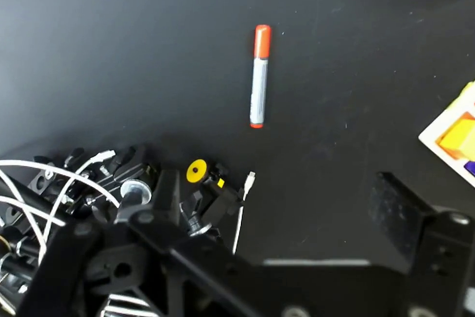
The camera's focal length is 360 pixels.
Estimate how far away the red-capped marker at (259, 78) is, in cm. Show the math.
Real size ~ 13.1 cm
Endpoints: (257, 128), (263, 24)
Size in the image = sqrt((263 - 257)**2 + (128 - 24)**2) = 104 px
Distance = focal length * real size / size in the image = 360 * 13.1 / 104 = 45.3 cm
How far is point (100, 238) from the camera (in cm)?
10.6
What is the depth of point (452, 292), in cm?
7.6
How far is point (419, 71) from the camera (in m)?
0.470
